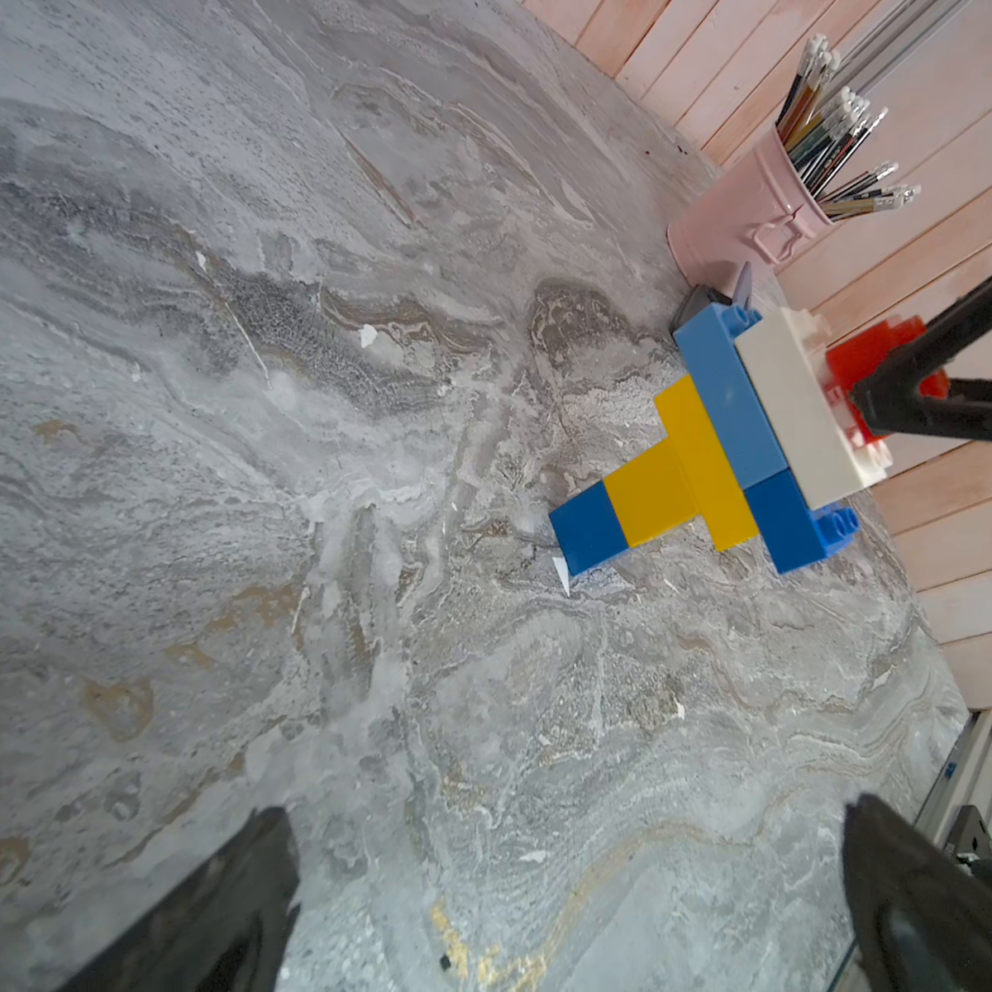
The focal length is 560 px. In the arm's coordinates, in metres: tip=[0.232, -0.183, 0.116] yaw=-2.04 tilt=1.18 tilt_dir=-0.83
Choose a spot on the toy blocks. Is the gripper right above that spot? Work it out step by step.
Toy blocks: at (727, 457)
Where the gripper would land: (342, 853)
Offset right in the image ≈ 0.076 m
Offset up in the image ≈ 0.113 m
Image right, in the arm's axes = (cos(yaw), sin(yaw)) = (cos(-2.04), sin(-2.04)) = (-0.452, -0.892)
Image up, in the arm's axes = (-sin(yaw), cos(yaw)) = (0.892, -0.452)
Move = offset right × image right + offset up × image up = 0.076 × (-0.452, -0.892) + 0.113 × (0.892, -0.452) = (0.066, -0.119) m
Target = tip + move = (0.232, -0.183) + (0.066, -0.119) = (0.298, -0.302) m
Length of the move = √(0.066² + (-0.119)²) = 0.136 m
Lined up (within 0.02 m)? 0.136 ≥ 0.02, so no
